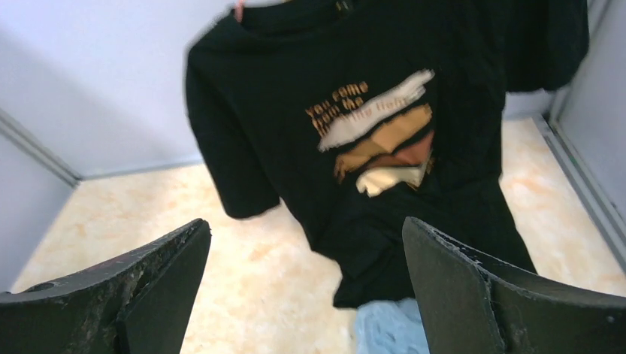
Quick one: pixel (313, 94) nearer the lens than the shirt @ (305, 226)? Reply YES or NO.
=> YES
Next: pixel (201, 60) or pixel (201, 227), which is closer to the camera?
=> pixel (201, 227)
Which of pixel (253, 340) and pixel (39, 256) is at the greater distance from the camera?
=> pixel (39, 256)
